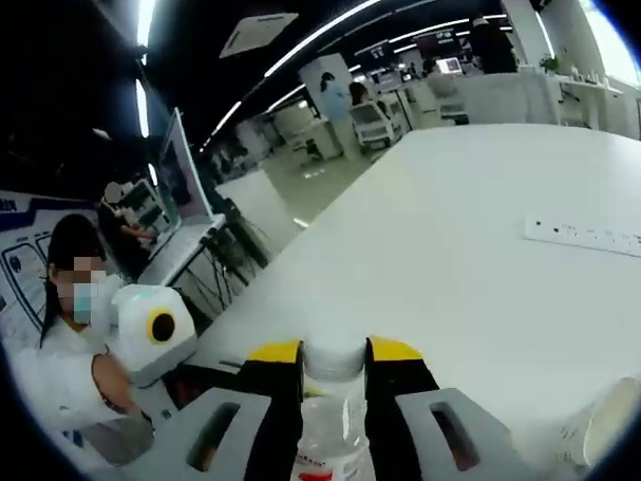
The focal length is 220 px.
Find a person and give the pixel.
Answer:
(69, 351)

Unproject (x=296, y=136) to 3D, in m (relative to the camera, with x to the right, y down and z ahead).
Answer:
(-0.560, -2.326, 4.639)

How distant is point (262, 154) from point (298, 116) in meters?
1.270

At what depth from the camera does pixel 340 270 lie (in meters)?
0.367

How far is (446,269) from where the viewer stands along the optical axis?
26.3 centimetres

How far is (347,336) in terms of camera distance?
0.350ft

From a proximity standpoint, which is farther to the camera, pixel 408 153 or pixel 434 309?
pixel 408 153

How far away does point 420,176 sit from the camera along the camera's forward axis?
19.15 inches

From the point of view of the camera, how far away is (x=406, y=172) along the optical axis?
0.538 metres

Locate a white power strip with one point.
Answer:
(591, 237)

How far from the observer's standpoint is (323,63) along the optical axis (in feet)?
12.734

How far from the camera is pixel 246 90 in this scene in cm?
413.0

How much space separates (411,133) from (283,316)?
0.851 meters

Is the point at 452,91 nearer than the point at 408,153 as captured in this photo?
No

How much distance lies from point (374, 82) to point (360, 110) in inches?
35.99

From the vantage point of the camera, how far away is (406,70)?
8.071ft

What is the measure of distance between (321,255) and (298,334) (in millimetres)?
169

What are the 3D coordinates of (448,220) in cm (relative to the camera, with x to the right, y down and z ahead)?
(21.3, -3.3, 33.0)

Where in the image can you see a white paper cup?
(609, 419)
